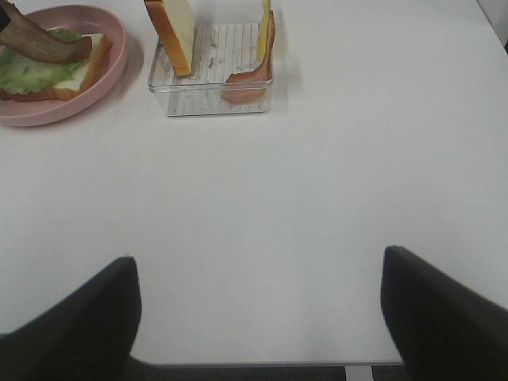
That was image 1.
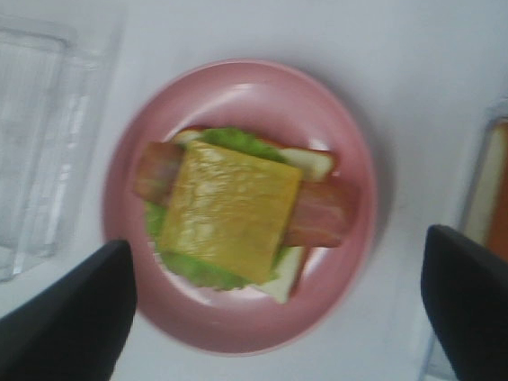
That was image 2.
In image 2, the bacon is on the left.
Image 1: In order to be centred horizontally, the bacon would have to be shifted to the right.
